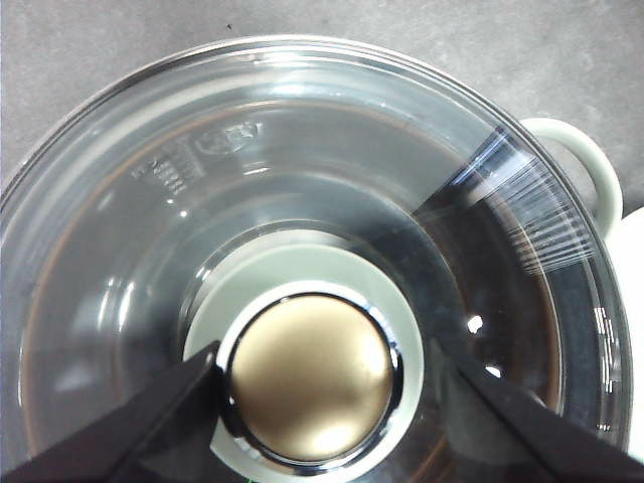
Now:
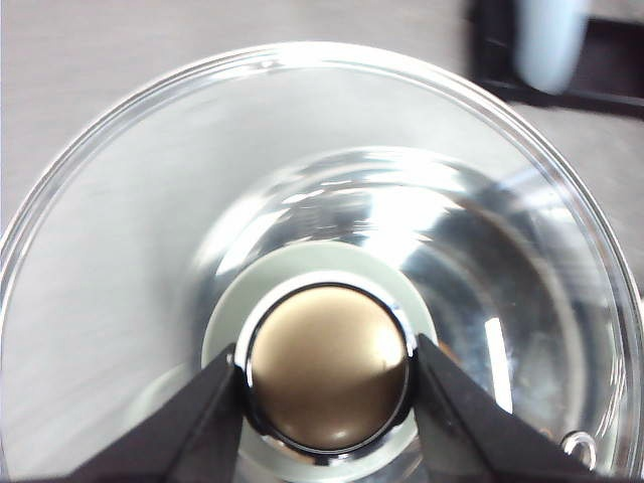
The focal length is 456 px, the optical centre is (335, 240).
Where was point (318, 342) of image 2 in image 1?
moved
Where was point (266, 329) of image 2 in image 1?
moved
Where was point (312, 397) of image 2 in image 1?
moved
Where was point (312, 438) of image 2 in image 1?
moved
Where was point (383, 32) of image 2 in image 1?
out of view
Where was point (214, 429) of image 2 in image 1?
on the gripper
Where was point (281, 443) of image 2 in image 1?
moved
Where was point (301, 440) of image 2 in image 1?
moved
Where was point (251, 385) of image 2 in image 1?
moved
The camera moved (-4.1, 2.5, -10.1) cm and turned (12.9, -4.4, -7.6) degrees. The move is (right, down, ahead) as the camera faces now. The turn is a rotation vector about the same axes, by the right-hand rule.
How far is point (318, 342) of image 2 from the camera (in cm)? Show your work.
In image 1: it moved, so can't triangulate
Depth ≈ 11.0 cm
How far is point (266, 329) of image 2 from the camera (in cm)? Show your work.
In image 1: it moved, so can't triangulate
Depth ≈ 11.0 cm
